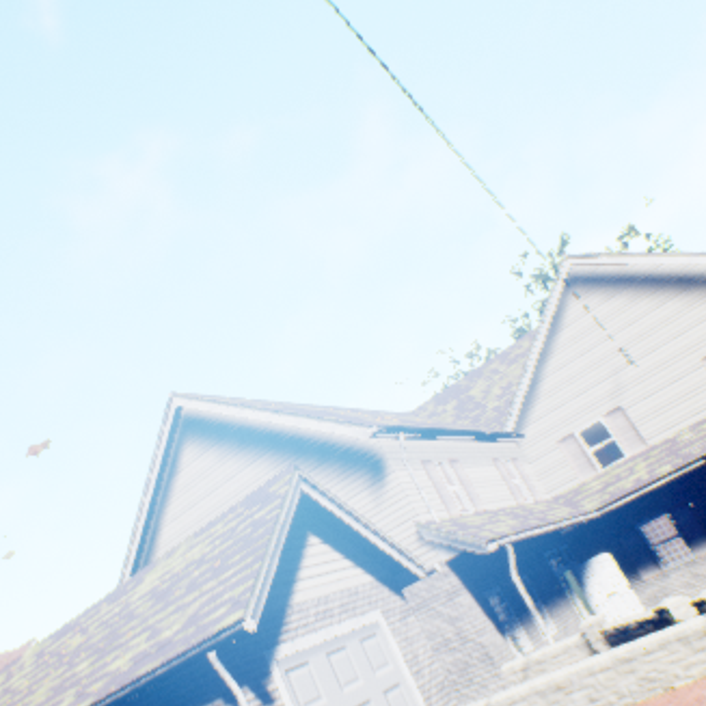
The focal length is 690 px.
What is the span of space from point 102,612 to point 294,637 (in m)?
5.63

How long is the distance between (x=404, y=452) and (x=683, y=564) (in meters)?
11.1

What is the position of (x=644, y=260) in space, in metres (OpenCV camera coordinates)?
(9.12, -2.81, 23.93)

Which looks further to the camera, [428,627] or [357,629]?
[428,627]

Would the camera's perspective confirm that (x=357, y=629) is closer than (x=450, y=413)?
Yes

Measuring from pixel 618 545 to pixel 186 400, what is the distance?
1478 centimetres

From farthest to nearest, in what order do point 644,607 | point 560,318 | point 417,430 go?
1. point 560,318
2. point 644,607
3. point 417,430

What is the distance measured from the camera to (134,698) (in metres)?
10.3

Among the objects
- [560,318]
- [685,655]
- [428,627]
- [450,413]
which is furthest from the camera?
[450,413]

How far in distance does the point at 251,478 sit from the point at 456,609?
6.57 meters

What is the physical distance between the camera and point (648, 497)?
2329 centimetres

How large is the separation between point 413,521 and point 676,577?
438 inches

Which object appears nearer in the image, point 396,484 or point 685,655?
point 685,655

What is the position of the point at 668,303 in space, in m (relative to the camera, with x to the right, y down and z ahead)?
(9.82, -1.41, 23.79)

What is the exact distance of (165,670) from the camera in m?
9.44

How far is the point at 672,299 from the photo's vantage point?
2375 centimetres

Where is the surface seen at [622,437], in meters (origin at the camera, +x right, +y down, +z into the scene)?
(8.62, 2.92, 23.90)

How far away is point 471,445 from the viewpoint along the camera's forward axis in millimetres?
21982

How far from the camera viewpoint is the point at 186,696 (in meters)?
9.73

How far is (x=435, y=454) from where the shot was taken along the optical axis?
19.3 metres

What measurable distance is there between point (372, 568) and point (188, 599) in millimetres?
3974

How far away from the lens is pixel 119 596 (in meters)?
13.8

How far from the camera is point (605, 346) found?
2457cm
